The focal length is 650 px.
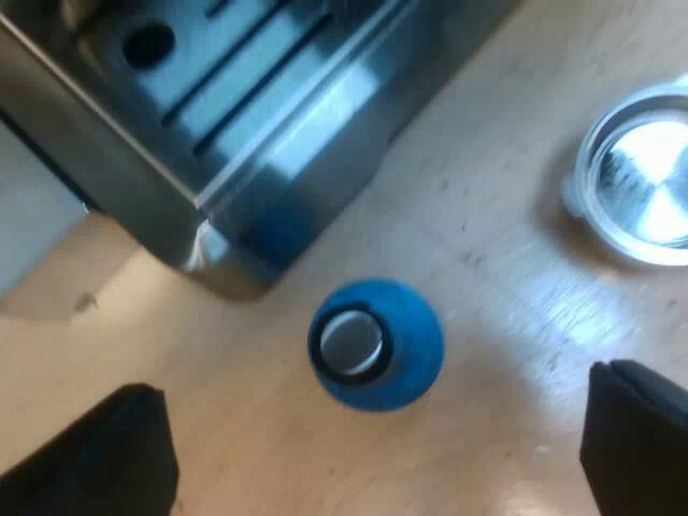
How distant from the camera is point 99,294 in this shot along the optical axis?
10.37 inches

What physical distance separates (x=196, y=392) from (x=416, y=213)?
11.0 centimetres

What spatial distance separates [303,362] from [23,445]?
0.117m

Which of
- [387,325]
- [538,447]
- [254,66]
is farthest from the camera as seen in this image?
[538,447]

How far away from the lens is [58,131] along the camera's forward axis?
21.6 cm

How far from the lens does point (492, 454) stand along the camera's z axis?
0.235 metres

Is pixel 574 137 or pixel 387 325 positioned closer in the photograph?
pixel 387 325

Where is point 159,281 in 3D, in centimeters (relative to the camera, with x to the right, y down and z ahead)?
(-7.7, 0.3, 26.1)

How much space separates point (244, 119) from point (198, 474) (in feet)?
0.439

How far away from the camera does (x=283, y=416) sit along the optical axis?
247mm

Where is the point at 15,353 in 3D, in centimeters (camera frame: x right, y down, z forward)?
(-13.6, 3.2, 26.5)

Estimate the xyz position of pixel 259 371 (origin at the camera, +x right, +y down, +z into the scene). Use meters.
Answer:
(-0.036, 0.037, 0.251)

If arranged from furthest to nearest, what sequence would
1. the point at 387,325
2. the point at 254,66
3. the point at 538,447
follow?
the point at 538,447, the point at 254,66, the point at 387,325

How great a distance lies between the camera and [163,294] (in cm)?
26.0

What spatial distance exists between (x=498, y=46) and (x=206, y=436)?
0.190m

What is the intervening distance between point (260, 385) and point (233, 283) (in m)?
0.045

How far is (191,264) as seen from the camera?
0.208 metres

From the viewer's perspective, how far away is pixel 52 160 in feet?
0.720

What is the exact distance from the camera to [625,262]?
0.785ft

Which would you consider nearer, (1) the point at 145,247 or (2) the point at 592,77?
(1) the point at 145,247

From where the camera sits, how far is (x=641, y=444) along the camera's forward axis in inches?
3.85

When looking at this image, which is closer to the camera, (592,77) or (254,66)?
(254,66)

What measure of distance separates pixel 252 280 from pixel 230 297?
0.013m
